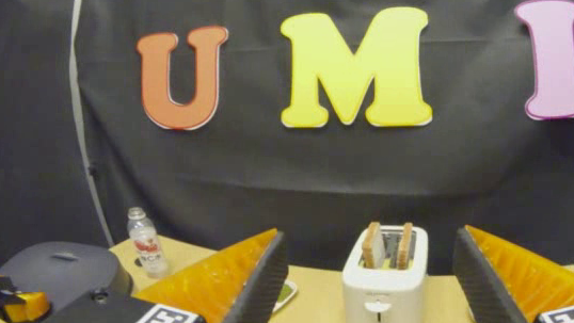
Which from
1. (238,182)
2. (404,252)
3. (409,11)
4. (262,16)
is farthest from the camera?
(238,182)

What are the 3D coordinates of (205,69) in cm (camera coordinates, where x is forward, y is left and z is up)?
(88.4, 22.9, 26.8)

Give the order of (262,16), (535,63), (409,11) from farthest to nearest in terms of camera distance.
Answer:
(262,16), (409,11), (535,63)

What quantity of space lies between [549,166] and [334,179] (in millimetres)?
518

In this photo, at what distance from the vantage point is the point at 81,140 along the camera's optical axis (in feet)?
3.297

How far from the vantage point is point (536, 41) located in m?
0.573

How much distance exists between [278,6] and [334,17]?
0.491 feet

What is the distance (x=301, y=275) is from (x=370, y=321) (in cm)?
30.6

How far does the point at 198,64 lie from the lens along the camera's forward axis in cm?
88.6

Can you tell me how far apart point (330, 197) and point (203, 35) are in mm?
586

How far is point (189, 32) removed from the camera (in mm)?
881

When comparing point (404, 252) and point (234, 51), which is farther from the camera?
point (234, 51)

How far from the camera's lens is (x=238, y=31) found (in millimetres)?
834

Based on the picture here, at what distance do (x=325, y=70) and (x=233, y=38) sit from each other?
0.270 metres

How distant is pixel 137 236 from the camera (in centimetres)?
69.2

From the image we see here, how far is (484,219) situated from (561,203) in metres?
0.202

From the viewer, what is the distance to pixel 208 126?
2.994ft

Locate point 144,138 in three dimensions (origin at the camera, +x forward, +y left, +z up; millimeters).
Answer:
(990, 440, 62)

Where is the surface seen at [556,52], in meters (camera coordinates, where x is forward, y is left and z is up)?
(0.558, -0.598, 0.259)

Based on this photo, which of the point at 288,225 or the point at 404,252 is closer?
the point at 404,252

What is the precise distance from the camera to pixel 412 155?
0.744 metres

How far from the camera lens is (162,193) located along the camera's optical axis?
1006mm

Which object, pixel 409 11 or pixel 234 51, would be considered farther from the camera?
pixel 234 51
